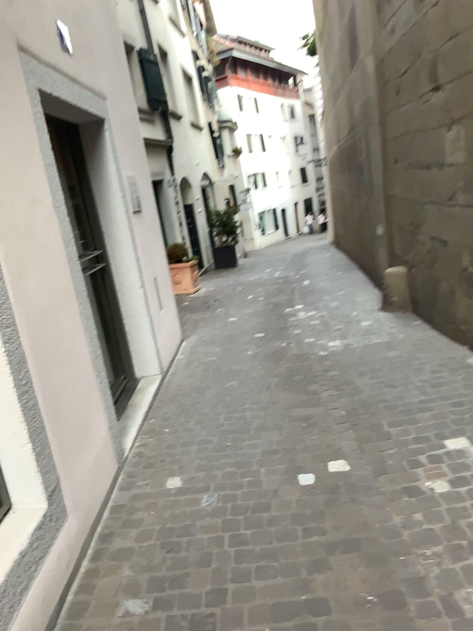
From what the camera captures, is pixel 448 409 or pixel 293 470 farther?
pixel 448 409

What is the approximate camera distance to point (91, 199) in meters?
4.09

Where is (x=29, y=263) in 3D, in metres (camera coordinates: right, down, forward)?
(-0.87, -0.21, 2.20)

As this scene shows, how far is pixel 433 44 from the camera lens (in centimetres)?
403

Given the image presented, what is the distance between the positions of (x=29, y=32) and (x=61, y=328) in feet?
4.94

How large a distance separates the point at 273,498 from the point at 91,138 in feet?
9.57

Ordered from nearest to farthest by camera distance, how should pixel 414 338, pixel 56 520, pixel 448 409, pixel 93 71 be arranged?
pixel 56 520, pixel 448 409, pixel 93 71, pixel 414 338

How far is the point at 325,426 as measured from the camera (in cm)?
322

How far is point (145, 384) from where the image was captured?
420cm

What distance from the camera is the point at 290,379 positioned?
4.06 m

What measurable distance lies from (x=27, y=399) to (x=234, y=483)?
1174 millimetres

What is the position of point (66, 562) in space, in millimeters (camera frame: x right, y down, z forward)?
(-683, 992, 2104)

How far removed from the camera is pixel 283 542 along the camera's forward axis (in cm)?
221

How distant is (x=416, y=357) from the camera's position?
4082mm

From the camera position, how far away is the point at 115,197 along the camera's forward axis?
4.12m

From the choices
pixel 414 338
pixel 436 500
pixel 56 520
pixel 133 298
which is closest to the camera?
pixel 56 520

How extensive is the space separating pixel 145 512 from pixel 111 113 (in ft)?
9.99

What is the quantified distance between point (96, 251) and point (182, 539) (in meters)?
2.51

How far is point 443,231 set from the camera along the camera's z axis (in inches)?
168

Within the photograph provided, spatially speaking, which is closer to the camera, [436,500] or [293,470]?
[436,500]

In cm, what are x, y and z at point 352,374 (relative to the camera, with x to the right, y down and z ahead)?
(87, 46, 397)

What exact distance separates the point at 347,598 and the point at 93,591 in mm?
979

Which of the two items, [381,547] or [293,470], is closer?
[381,547]
